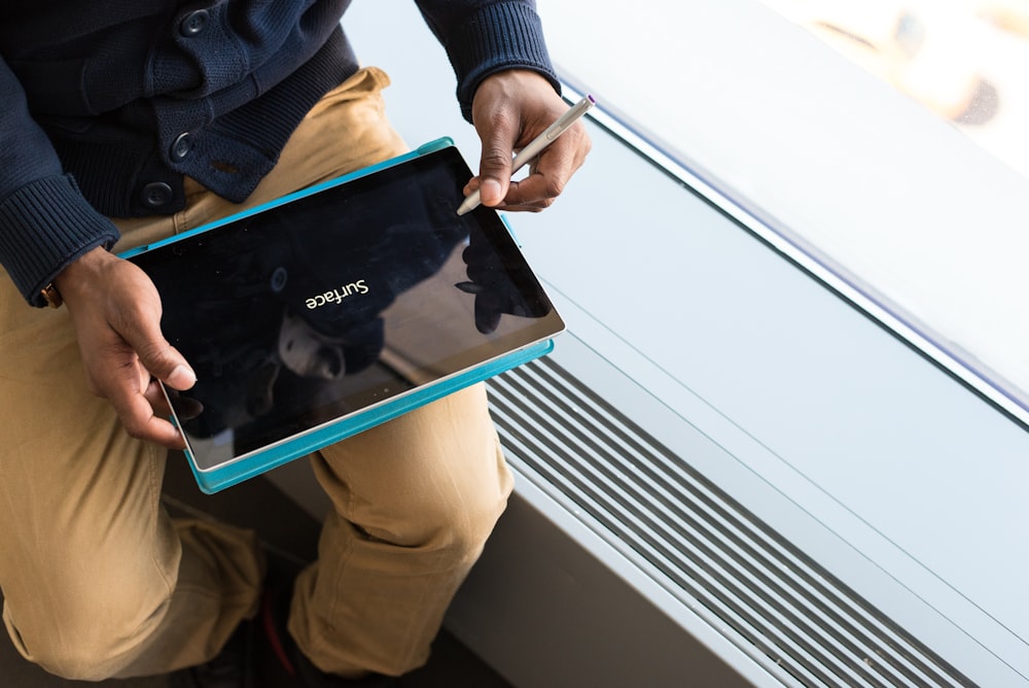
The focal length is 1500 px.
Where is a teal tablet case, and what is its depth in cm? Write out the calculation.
Pixel: (356, 419)
Endpoints: (211, 493), (501, 218)
Size in the image = √((501 − 211)² + (493 − 218)²) = 400 px
Real size ≈ 29.2 cm
Distance = focal length × real size ÷ size in the image = 1500 × 29.2 ÷ 400 = 109.5 cm
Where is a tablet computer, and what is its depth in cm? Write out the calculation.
Pixel: (340, 312)
Endpoints: (167, 389), (516, 244)
Size in the image = √((516 − 167)² + (389 − 244)²) = 378 px
Real size ≈ 28.4 cm
Distance = focal length × real size ÷ size in the image = 1500 × 28.4 ÷ 378 = 112.7 cm
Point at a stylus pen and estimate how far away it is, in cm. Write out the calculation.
Pixel: (536, 146)
Endpoints: (457, 213), (593, 98)
Size in the image = √((593 − 457)² + (213 − 98)²) = 178 px
Real size ≈ 13.2 cm
Distance = focal length × real size ÷ size in the image = 1500 × 13.2 ÷ 178 = 111.2 cm
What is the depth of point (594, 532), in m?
1.255
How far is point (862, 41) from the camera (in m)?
1.362
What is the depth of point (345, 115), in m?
1.274
